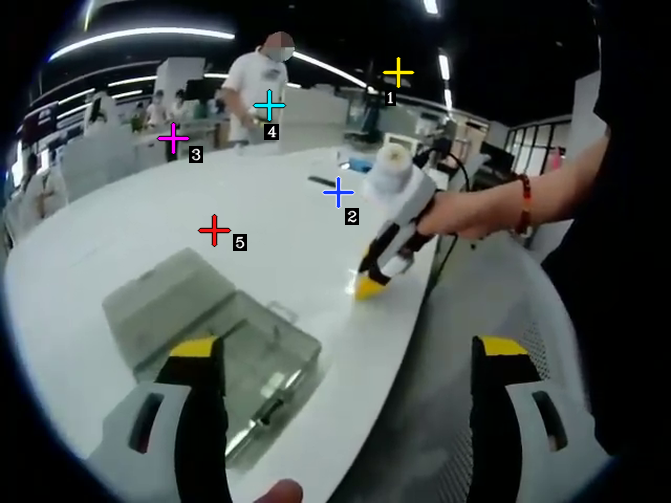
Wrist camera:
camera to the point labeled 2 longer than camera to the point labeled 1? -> no
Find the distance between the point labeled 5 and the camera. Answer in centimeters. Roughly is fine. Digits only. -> 39
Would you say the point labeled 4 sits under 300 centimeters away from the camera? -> yes
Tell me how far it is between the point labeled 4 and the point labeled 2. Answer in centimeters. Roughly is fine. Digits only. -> 102
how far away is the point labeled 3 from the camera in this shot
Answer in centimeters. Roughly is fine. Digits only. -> 194
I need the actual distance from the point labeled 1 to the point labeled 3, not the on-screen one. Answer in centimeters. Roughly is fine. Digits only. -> 459
